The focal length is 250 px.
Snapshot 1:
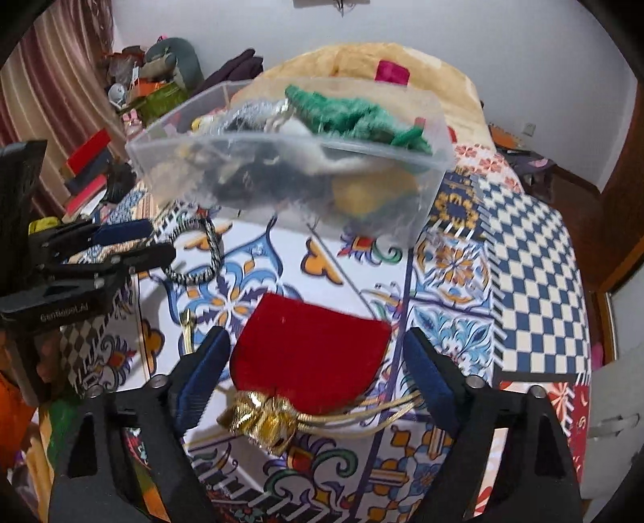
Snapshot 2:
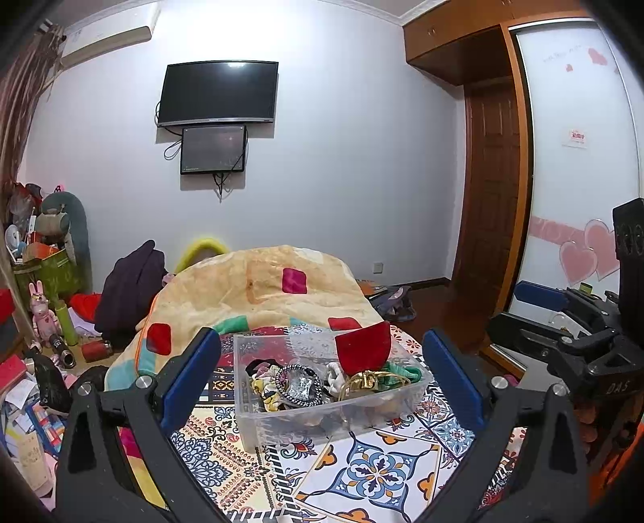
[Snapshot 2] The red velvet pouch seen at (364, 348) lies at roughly 11.5 inches from the camera.
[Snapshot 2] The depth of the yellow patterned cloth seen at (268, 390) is 10.8 inches.
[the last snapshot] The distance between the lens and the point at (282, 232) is 64.0 inches.
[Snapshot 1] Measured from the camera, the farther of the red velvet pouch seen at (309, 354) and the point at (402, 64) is the point at (402, 64).
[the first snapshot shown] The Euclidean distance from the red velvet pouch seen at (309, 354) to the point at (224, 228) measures 4.9 inches.
